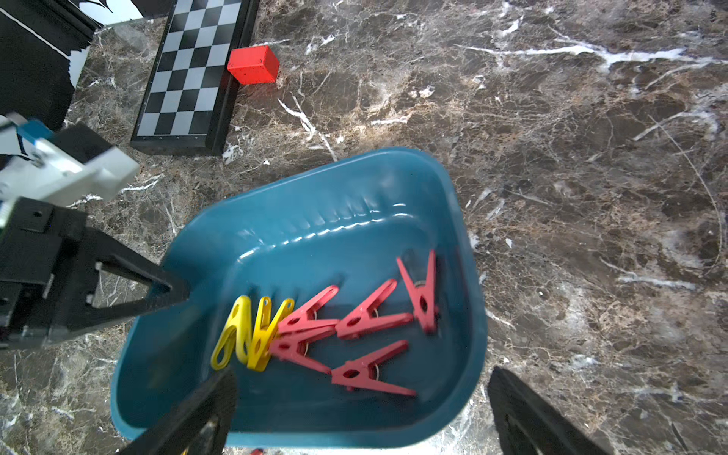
Q1. Considering only the red clothespin seen at (355, 375) and the red block seen at (254, 63), is the red clothespin seen at (355, 375) in the background or the foreground?
A1. the foreground

Q2. With a barrier placed midway between the red block seen at (254, 63) and the red peg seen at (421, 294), which side of it in the image, right or left, would the arm reach to grab the red peg?
A2. right

Q3. If a detector's box slid from the red peg onto the yellow clothespin seen at (236, 335) by mistake, did it slide left or right?
A3. left

Q4. For the red block seen at (254, 63) to stay on its side of the gripper but get farther away, must it move left or right in the camera's view?
A4. left

Q5. Pushing the yellow clothespin seen at (236, 335) from its left side in the image, would it travel toward the edge or the middle of the photo?
A5. the middle

